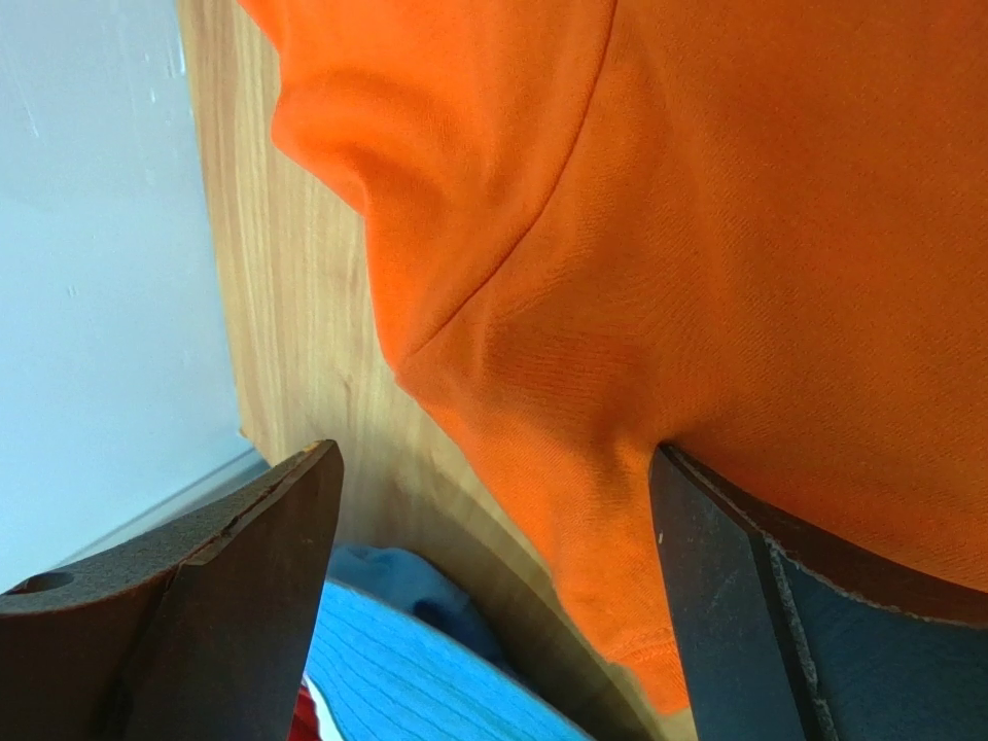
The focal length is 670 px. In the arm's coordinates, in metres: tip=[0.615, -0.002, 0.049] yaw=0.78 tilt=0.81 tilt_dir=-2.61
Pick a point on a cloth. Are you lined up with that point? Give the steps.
Cloth: pixel (406, 687)
Going straight down, the gripper lands at: (525, 441)
Gap right in the image ≈ -0.017 m
Gap up in the image ≈ -0.100 m
Image right, in the arm's axes = (cos(yaw), sin(yaw)) = (cos(0.78), sin(0.78)) = (0.711, 0.703)
Image up, in the arm's axes = (-sin(yaw), cos(yaw)) = (-0.703, 0.711)
Move = gap right × image right + gap up × image up = -0.017 × (0.711, 0.703) + (-0.100) × (-0.703, 0.711) = (0.058, -0.083) m
New position = tip + move = (0.615, -0.002) + (0.058, -0.083) = (0.673, -0.085) m
Distance to move = √(0.058² + (-0.083)²) = 0.101 m
Lined up (within 0.02 m)? 0.101 ≥ 0.02, so no
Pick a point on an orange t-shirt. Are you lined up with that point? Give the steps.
Orange t-shirt: pixel (759, 219)
Going straight down, the gripper lands at: (525, 441)
Gap right in the image ≈ 0.032 m
Gap up in the image ≈ 0.062 m
Image right, in the arm's axes = (cos(yaw), sin(yaw)) = (cos(0.78), sin(0.78)) = (0.711, 0.703)
Image up, in the arm's axes = (-sin(yaw), cos(yaw)) = (-0.703, 0.711)
Move = gap right × image right + gap up × image up = 0.032 × (0.711, 0.703) + 0.062 × (-0.703, 0.711) = (-0.021, 0.067) m
New position = tip + move = (0.615, -0.002) + (-0.021, 0.067) = (0.594, 0.065) m
Distance to move = √((-0.021)² + 0.067²) = 0.070 m
Lined up (within 0.02 m)? 0.070 ≥ 0.02, so no
